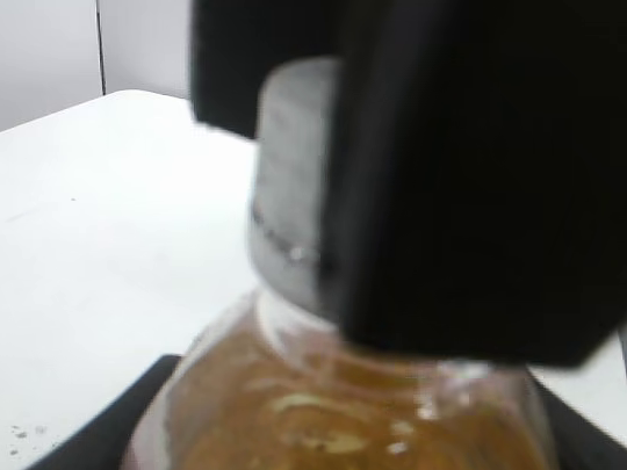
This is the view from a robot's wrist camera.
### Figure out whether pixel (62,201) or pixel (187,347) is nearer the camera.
pixel (187,347)

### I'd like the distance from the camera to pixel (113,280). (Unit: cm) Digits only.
35.3

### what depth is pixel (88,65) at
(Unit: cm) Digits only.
69.2

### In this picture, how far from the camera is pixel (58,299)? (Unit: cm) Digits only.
33.2

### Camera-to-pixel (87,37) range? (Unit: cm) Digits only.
67.8

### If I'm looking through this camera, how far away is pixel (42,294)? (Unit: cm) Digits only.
33.5

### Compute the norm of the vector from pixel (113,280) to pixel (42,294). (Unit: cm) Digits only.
3.9

